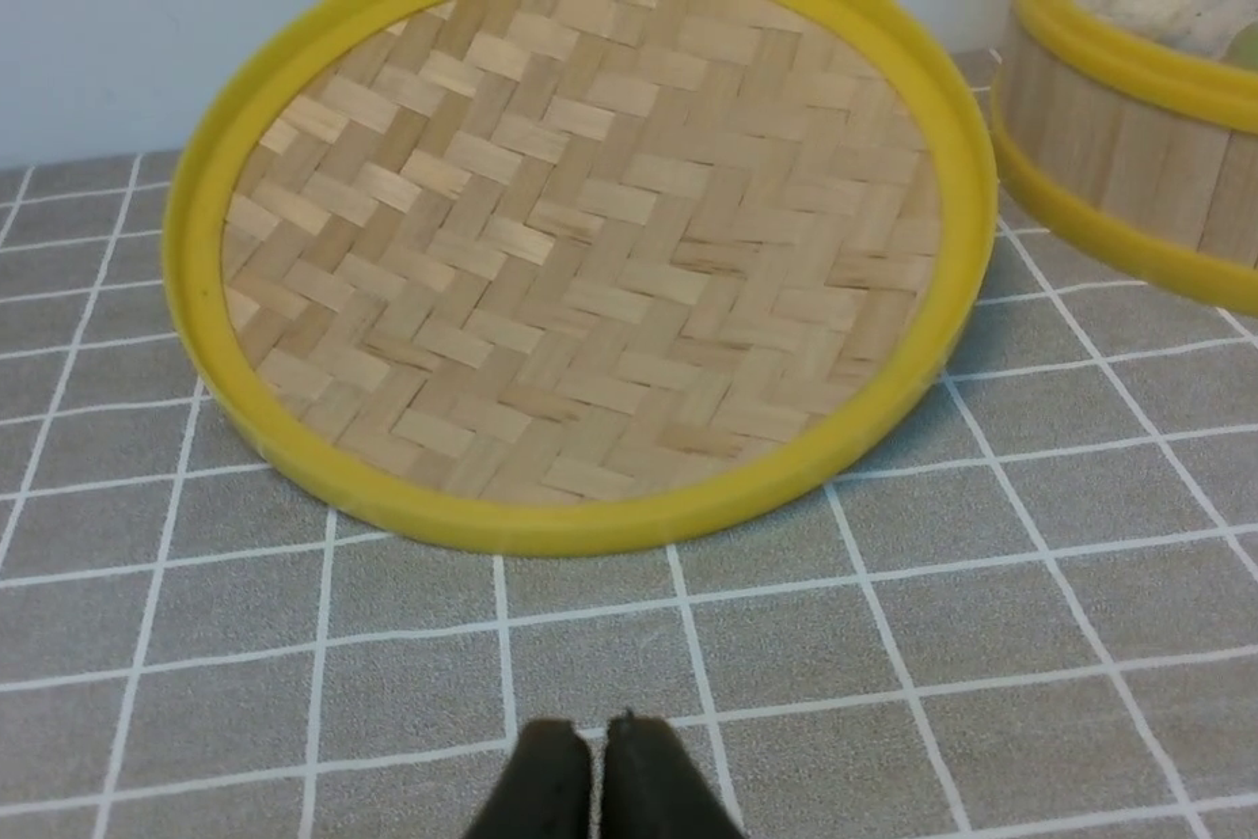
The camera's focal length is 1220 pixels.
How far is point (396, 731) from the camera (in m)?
0.292
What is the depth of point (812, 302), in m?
0.378
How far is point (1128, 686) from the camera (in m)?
0.286
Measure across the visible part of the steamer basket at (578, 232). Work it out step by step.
True span ≈ 24.5 cm
Edge pixels: (167, 277), (980, 277)
Apparent span = 980 − 167 = 813 px
